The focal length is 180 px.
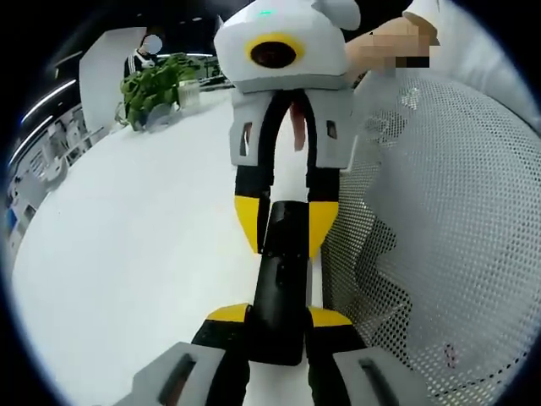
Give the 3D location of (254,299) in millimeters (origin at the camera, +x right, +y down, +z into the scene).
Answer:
(-19, 63, 122)

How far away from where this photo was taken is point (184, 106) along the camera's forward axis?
1.658 ft

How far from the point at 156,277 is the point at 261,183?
0.437 ft

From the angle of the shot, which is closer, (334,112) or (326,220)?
(334,112)

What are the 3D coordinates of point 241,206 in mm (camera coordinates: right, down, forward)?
(-29, -7, 134)

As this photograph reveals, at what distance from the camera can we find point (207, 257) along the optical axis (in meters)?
0.155

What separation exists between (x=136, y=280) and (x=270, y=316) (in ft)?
0.455

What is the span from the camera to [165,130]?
41.3 cm

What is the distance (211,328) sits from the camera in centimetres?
6.9

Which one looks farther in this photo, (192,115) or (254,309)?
(192,115)

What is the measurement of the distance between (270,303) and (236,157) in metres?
0.109

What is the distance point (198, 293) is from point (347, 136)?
0.166 m

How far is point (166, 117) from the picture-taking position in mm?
447

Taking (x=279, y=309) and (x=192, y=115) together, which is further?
(x=192, y=115)

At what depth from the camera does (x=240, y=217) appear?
137 millimetres

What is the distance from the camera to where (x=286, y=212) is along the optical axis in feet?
0.570

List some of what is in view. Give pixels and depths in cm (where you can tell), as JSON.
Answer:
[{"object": "black remote control", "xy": [283, 279], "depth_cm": 12.9}, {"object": "white table", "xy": [127, 254]}, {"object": "potted plant", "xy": [152, 89], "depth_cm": 40.3}]

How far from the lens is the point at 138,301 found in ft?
0.373
